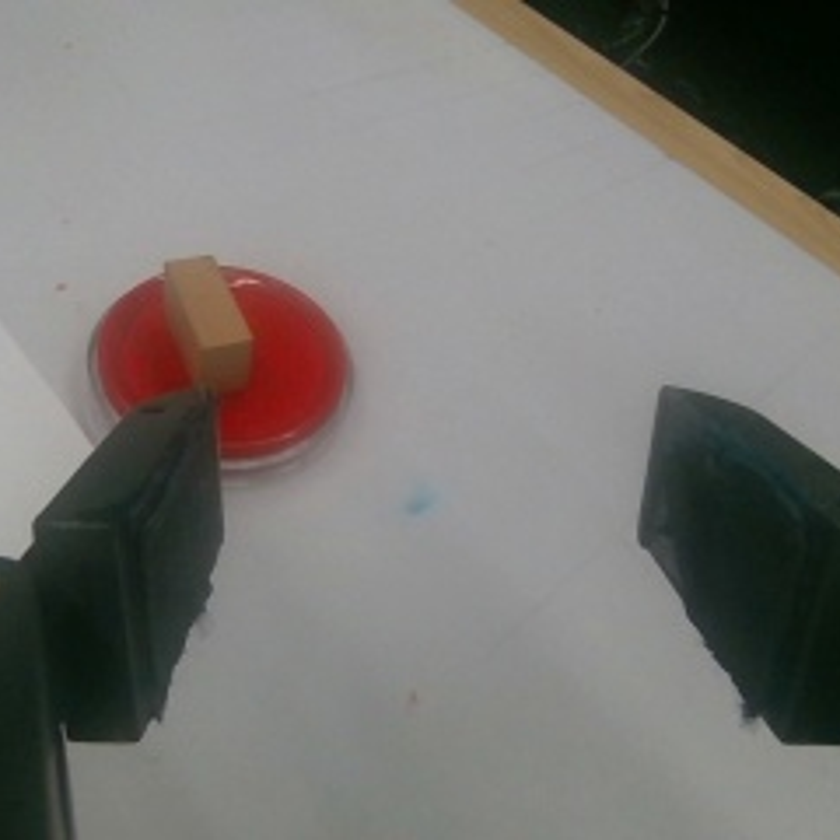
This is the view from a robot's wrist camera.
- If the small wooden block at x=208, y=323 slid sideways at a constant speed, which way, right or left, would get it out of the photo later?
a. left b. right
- b.
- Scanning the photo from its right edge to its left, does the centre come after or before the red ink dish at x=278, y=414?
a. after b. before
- b.
